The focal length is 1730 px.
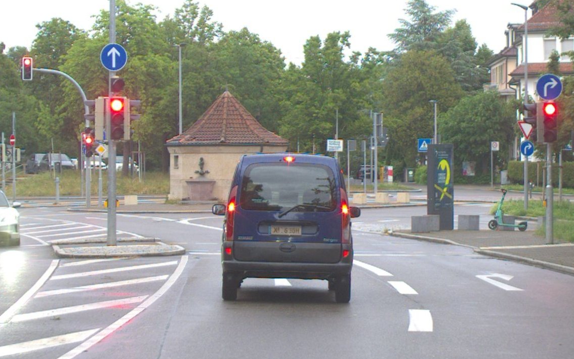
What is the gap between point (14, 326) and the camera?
1810 cm

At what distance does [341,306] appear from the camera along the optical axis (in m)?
20.6

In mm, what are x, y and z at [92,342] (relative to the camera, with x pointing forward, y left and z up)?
(16113, 1814, -1509)

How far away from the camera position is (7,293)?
76.6 ft

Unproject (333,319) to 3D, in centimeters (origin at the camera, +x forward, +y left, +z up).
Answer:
(1881, -51, -151)

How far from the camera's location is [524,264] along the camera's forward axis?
31116mm

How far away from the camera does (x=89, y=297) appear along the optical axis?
72.6ft

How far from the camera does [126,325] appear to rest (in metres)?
17.7

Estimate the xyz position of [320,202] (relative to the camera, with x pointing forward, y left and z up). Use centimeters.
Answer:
(2083, -40, -28)

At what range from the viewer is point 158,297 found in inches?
860

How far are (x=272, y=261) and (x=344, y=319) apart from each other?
2164 millimetres

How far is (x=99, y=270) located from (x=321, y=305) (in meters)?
8.31

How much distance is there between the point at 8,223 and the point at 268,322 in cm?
2324

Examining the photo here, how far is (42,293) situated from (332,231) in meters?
4.56

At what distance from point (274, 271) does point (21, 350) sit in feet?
19.0

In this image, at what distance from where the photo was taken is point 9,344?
16096 mm

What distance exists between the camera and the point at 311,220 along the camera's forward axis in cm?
2079

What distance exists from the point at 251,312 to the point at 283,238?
1.65 meters
